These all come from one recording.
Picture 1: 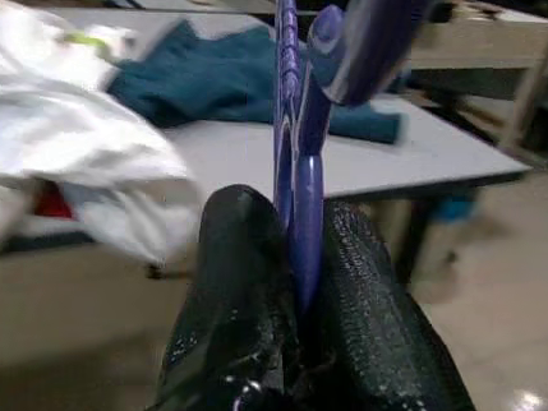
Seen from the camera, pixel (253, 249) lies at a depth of 7.0 cm.
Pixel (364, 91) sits 5.9 cm from the camera.
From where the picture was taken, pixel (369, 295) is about 6.6 cm away.
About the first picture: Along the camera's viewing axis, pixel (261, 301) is 6.3 cm out.
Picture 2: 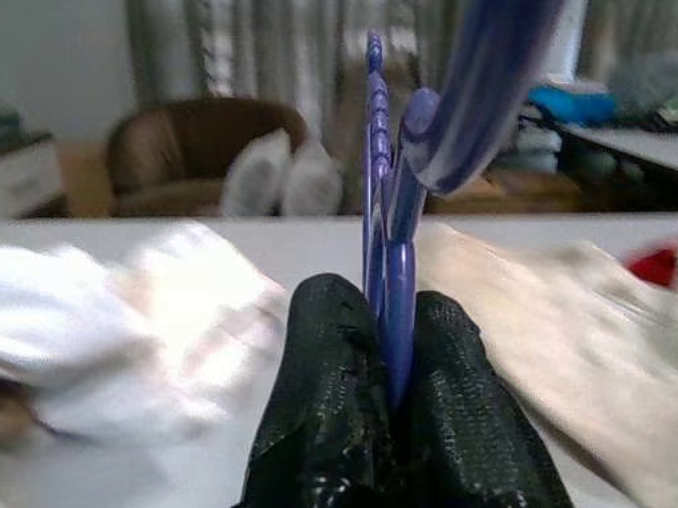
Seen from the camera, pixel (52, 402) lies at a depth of 31.1 cm.
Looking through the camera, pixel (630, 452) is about 29.0 cm away.
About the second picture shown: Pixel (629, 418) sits 30.9 cm from the camera.
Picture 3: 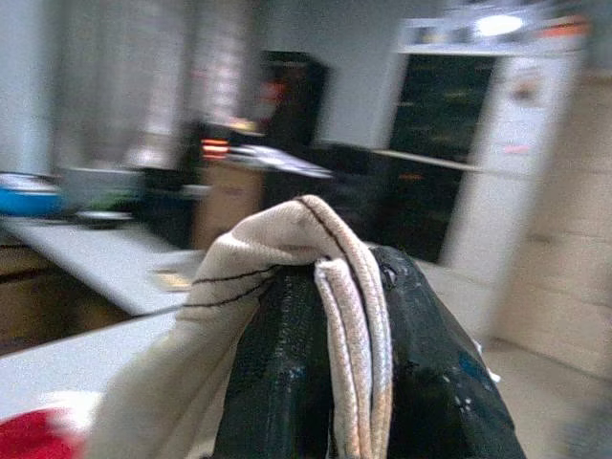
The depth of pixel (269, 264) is 7.9 cm.
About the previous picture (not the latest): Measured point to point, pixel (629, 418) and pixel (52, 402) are 33.6 cm apart.
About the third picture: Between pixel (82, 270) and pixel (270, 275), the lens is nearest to pixel (270, 275).
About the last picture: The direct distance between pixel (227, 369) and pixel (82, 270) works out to 100.1 cm.
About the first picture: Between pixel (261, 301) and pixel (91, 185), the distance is 29.3 cm.
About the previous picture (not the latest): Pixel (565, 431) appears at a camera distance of 31.4 cm.
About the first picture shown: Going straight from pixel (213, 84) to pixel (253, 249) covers 49.0 cm.
